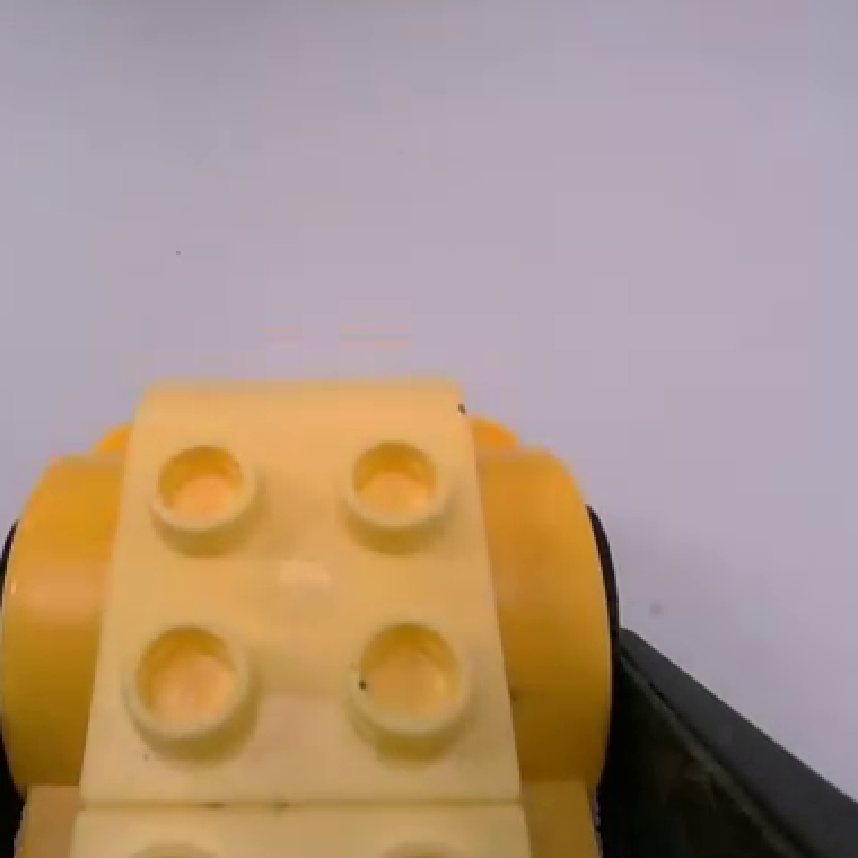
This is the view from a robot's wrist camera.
What's the distance from my viewpoint to the yellow car at pixel column 305, row 588?
Options: 7.1 centimeters | 11.8 centimeters | 4.2 centimeters
Answer:
7.1 centimeters
What's the left-right and up-down distance between where the gripper is pointing and the yellow car at pixel column 305, row 588?
Options: 0.1 centimeters to the left, 2.6 centimeters down | 0.1 centimeters to the left, 2.6 centimeters up
Answer:
0.1 centimeters to the left, 2.6 centimeters up
